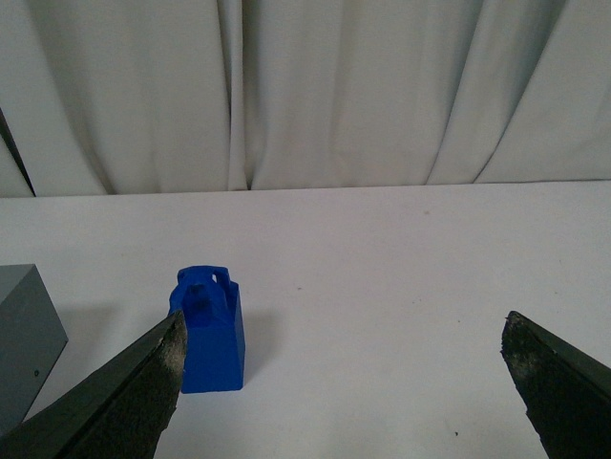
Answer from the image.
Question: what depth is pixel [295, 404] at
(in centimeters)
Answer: The depth is 28.3 centimeters.

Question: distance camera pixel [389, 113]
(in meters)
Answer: 0.538 meters from the camera.

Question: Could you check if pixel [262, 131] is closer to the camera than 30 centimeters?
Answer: No

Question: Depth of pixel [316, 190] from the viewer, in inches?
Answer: The camera is 24.0 inches from pixel [316, 190].

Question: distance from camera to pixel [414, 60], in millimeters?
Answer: It's roughly 495 millimeters from the lens.

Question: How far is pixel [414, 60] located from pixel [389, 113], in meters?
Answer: Roughly 0.074 meters.

